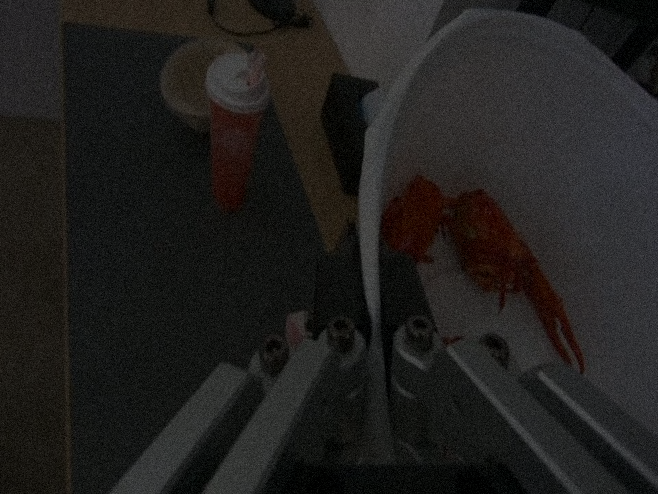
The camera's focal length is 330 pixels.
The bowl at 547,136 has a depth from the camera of 18.9 cm.
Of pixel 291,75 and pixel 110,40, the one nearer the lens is pixel 110,40.
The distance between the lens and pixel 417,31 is 76.3 cm.
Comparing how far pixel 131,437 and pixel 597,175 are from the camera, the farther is pixel 131,437.
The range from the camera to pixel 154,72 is 69.5 cm.
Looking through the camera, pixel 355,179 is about 70.5 cm away.
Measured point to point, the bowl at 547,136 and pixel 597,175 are 3.3 cm apart.
